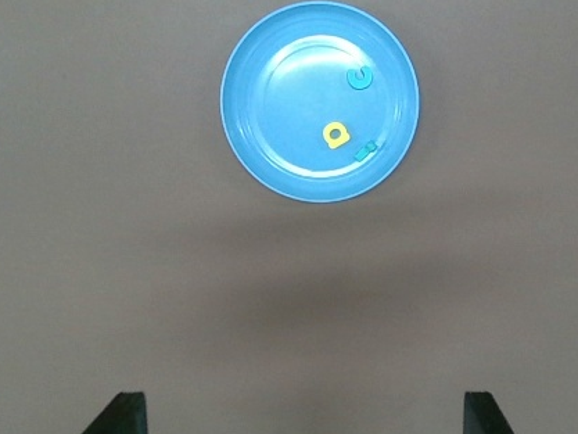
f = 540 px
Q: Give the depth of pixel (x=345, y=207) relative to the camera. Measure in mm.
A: It's roughly 577 mm from the lens.
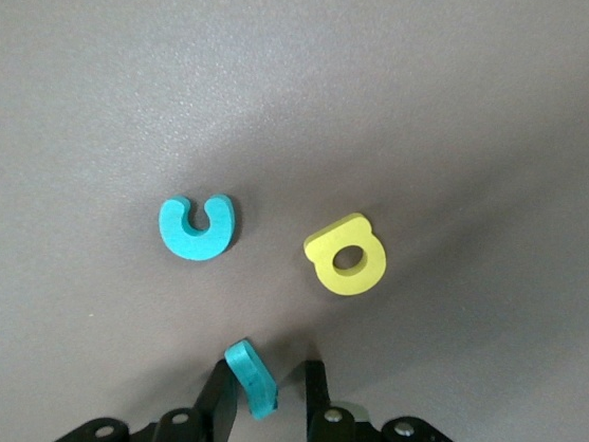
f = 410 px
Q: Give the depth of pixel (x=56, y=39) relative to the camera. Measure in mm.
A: It's roughly 133 mm from the lens.
